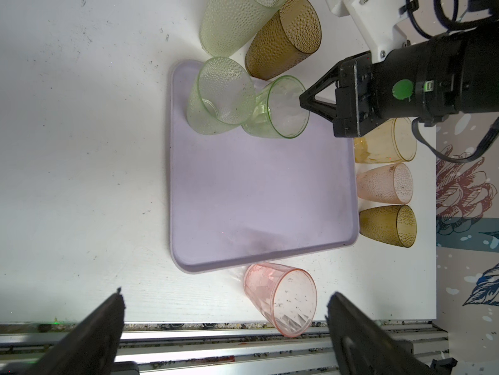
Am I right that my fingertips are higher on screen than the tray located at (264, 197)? no
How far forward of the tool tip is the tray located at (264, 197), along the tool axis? 23.2 cm
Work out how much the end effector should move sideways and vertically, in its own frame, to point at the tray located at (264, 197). right: 6.8 cm; down: 8.5 cm
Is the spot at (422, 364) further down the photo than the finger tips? yes
